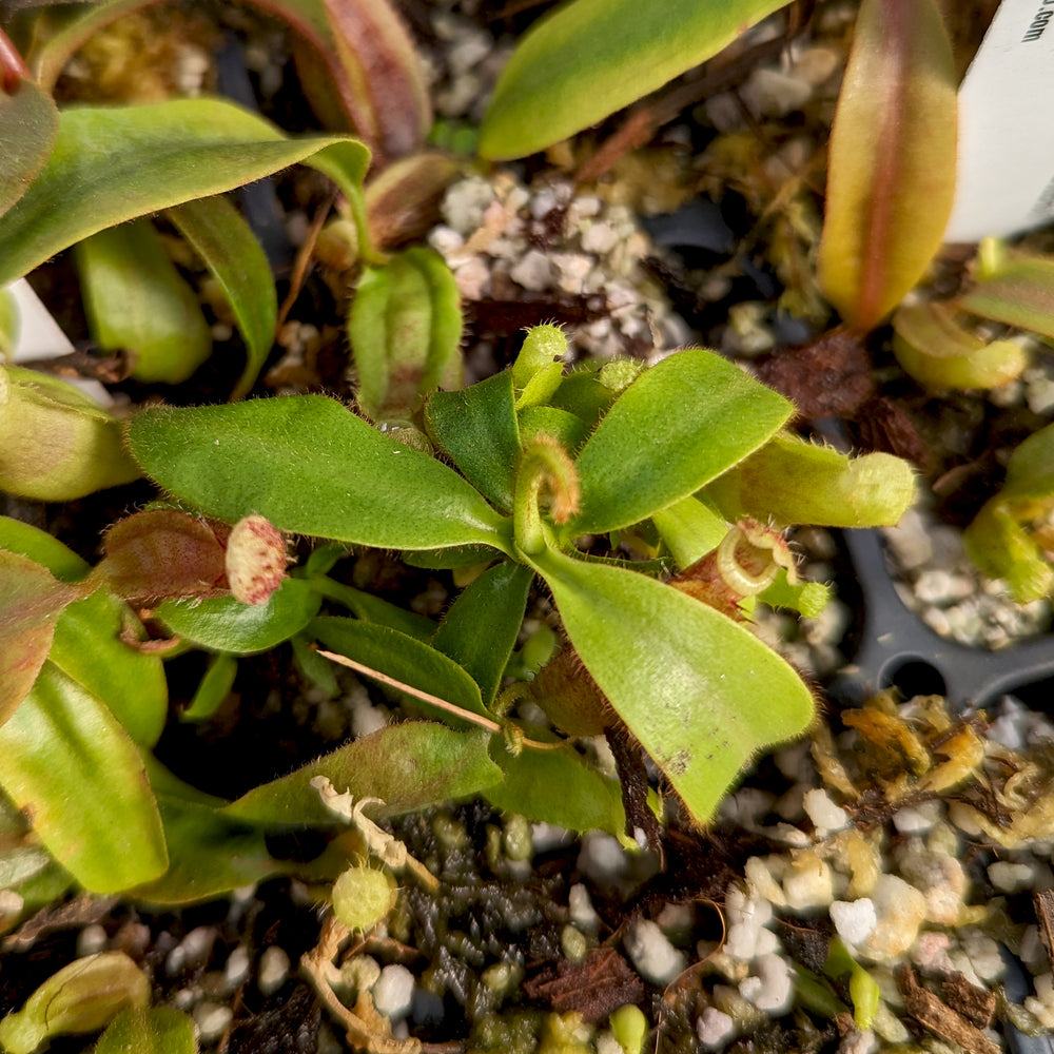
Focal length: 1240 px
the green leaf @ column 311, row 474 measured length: 3.0 cm
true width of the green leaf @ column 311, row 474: 1.0 cm
